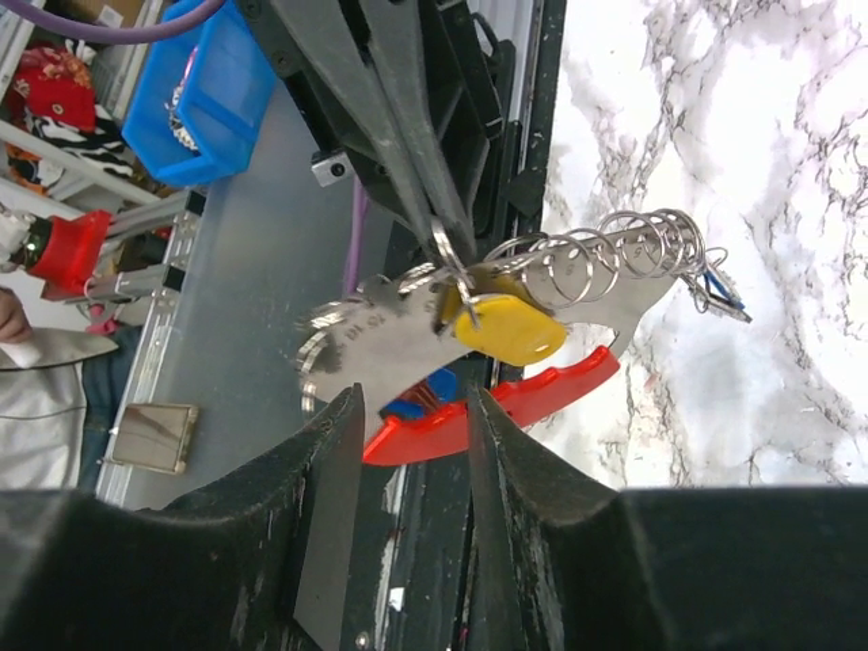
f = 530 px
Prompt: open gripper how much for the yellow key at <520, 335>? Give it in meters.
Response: 0.019 meters

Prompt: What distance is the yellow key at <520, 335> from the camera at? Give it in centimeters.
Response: 15.6 centimeters

